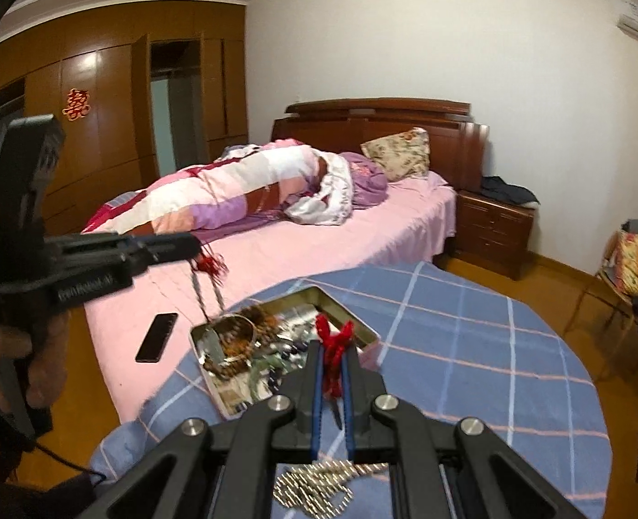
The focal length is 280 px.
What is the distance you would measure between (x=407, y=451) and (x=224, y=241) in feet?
3.364

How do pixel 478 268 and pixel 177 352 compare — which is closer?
pixel 177 352

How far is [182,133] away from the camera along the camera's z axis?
286.7cm

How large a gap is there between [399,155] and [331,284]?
57.58 inches

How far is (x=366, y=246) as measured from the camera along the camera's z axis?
945 millimetres

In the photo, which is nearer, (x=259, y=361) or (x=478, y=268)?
(x=259, y=361)

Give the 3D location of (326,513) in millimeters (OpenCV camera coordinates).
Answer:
(5, 213, 164)

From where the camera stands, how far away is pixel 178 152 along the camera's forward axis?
3.046 m

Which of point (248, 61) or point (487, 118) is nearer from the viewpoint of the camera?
point (487, 118)

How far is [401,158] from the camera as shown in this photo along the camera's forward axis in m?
1.640

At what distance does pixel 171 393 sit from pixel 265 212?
93.1 centimetres

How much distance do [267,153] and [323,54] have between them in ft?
5.888

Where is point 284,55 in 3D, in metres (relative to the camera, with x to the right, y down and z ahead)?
(-0.370, -2.119, 2.326)

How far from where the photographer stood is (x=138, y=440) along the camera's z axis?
0.672ft

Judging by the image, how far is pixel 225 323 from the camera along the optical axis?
338mm

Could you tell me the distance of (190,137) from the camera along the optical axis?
9.138 feet

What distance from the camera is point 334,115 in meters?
2.159
